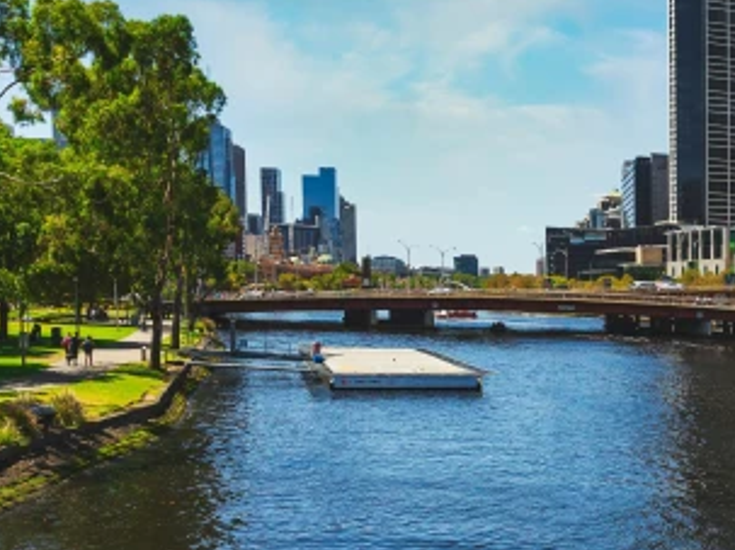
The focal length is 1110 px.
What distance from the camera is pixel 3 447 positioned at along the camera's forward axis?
50101mm

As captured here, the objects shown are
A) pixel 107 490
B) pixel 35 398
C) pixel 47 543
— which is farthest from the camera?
pixel 35 398

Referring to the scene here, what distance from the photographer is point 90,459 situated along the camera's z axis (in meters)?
55.6

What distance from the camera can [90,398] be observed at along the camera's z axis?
6670cm

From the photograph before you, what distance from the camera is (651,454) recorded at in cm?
5883

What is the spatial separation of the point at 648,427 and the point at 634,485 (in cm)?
2044

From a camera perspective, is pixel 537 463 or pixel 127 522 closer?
pixel 127 522

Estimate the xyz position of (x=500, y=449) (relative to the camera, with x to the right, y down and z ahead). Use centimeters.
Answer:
(742, 944, 6113)

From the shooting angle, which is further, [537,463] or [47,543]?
[537,463]

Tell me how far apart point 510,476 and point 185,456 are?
16.2 meters

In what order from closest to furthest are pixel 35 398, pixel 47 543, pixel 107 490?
pixel 47 543 → pixel 107 490 → pixel 35 398

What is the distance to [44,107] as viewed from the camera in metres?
74.8

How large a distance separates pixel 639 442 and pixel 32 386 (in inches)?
1341

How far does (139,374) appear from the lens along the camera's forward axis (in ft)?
273

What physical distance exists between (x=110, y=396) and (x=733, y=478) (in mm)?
36381

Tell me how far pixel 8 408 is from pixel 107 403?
40.1 ft

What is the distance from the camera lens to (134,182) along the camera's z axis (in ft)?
274

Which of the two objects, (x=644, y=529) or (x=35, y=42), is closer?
(x=644, y=529)

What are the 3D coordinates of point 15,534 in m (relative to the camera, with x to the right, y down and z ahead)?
(-11.54, 8.66, 41.90)

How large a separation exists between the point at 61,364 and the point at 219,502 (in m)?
40.3

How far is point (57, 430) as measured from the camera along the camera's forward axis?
55235 millimetres

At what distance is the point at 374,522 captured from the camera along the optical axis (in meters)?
43.3

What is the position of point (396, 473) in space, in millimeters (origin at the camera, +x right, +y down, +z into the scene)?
(1620, 9231, 53813)
